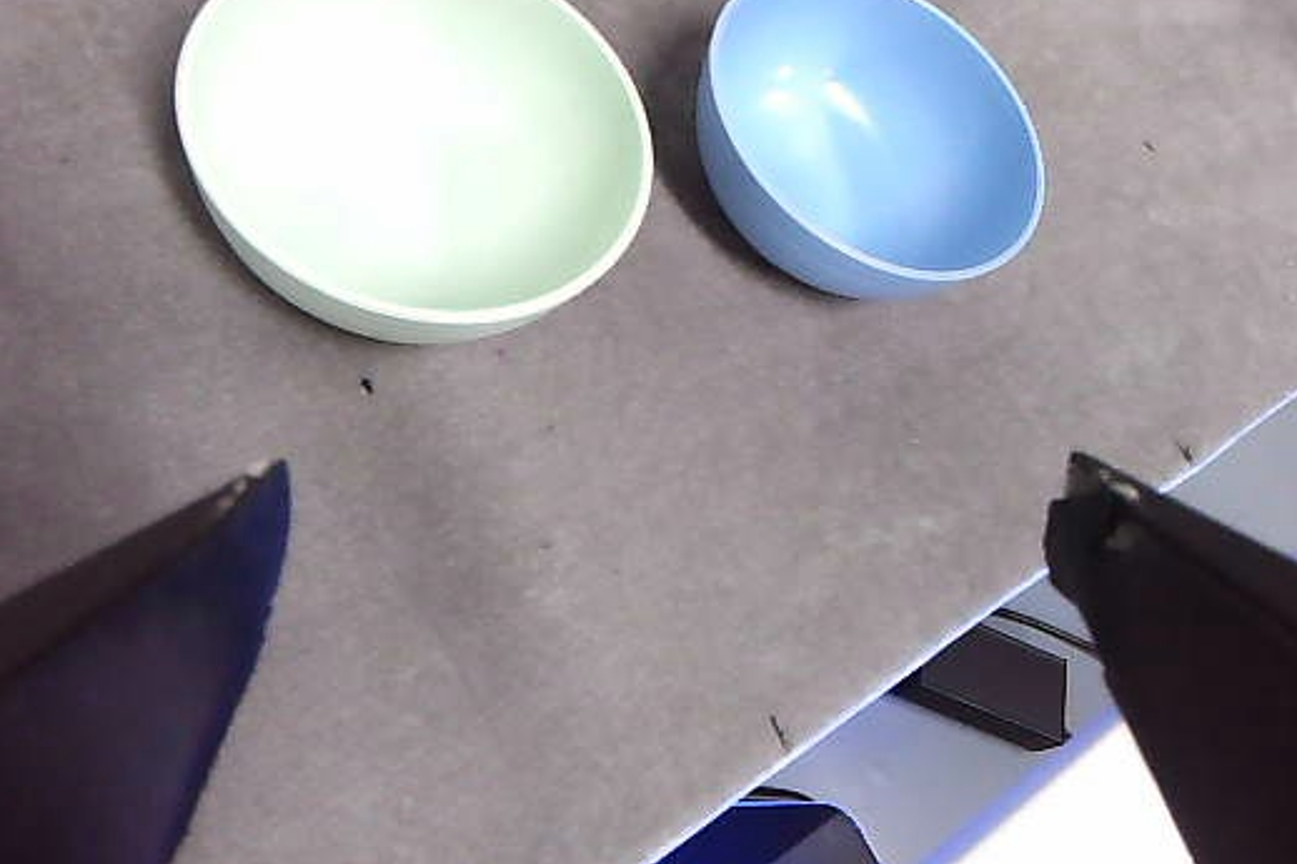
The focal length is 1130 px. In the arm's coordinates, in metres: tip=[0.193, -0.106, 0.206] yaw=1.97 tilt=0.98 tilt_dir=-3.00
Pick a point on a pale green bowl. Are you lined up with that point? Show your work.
Pale green bowl: pixel (416, 138)
Going straight down, the gripper lands at: (401, 780)
Offset right in the picture ≈ -0.022 m
Offset up in the picture ≈ 0.193 m
Picture right, in the arm's axes = (cos(yaw), sin(yaw)) = (cos(1.97), sin(1.97)) = (-0.389, 0.921)
Picture up, in the arm's axes = (-sin(yaw), cos(yaw)) = (-0.921, -0.389)
Move = offset right × picture right + offset up × picture up = -0.022 × (-0.389, 0.921) + 0.193 × (-0.921, -0.389) = (-0.169, -0.095) m
New position = tip + move = (0.193, -0.106) + (-0.169, -0.095) = (0.024, -0.201) m
Distance to move = √((-0.169)² + (-0.095)²) = 0.194 m
Lined up (within 0.02 m)? 0.194 ≥ 0.02, so no
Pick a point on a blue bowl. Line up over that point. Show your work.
Blue bowl: pixel (867, 141)
Going straight down, the gripper lands at: (401, 780)
Offset right in the picture ≈ 0.154 m
Offset up in the picture ≈ 0.242 m
Picture right, in the arm's axes = (cos(yaw), sin(yaw)) = (cos(1.97), sin(1.97)) = (-0.389, 0.921)
Picture up, in the arm's axes = (-sin(yaw), cos(yaw)) = (-0.921, -0.389)
Move = offset right × picture right + offset up × picture up = 0.154 × (-0.389, 0.921) + 0.242 × (-0.921, -0.389) = (-0.283, 0.048) m
New position = tip + move = (0.193, -0.106) + (-0.283, 0.048) = (-0.090, -0.058) m
Distance to move = √((-0.283)² + 0.048²) = 0.287 m
Lined up before moving (within 0.02 m)? 0.287 ≥ 0.02, so no
